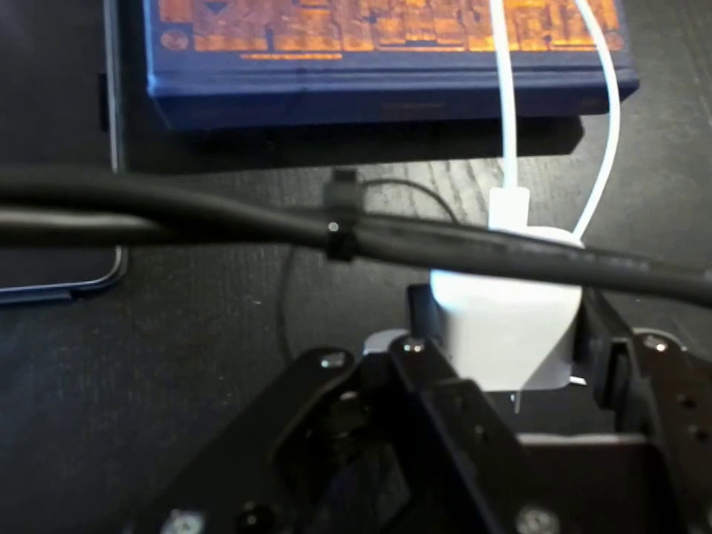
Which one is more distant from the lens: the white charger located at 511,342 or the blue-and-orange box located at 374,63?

the blue-and-orange box

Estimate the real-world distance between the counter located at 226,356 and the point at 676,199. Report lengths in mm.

about 275 mm

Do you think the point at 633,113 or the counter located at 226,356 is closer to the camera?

the counter located at 226,356

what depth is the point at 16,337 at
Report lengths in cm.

about 26.3 cm

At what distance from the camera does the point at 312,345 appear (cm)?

about 27.6 cm

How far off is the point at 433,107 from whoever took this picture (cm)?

about 27.8 cm

